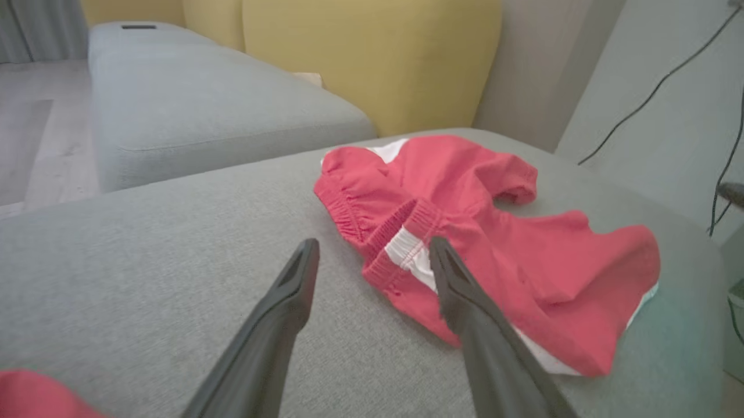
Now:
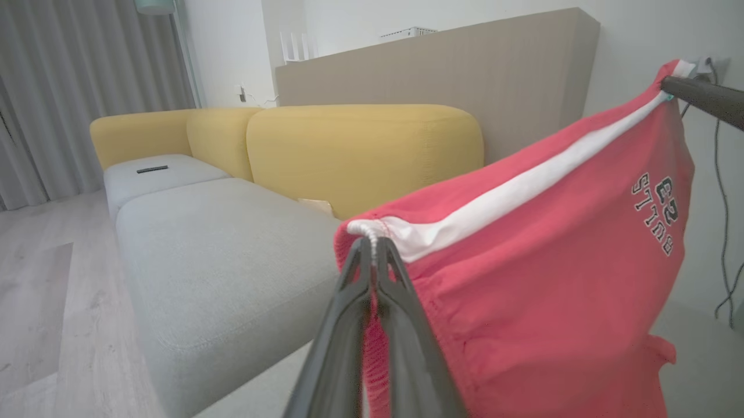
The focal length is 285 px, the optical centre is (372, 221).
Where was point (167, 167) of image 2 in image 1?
[155, 27]
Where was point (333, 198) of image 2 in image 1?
[324, 70]
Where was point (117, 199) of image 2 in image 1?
[96, 49]
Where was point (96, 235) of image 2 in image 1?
[78, 96]
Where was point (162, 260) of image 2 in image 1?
[126, 86]
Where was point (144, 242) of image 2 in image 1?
[113, 75]
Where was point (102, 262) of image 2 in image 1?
[81, 119]
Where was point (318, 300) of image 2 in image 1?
[284, 145]
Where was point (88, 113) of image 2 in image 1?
out of view
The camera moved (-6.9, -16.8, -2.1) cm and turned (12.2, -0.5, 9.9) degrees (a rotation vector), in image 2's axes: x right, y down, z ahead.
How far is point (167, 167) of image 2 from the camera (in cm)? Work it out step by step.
Same point in image 1: (155, 27)
Lens distortion: too large to triangulate
Depth by eye ≈ 162.0 cm
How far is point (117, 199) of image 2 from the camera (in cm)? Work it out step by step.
Same point in image 1: (96, 49)
Lens distortion: too large to triangulate
Depth by eye ≈ 127.7 cm
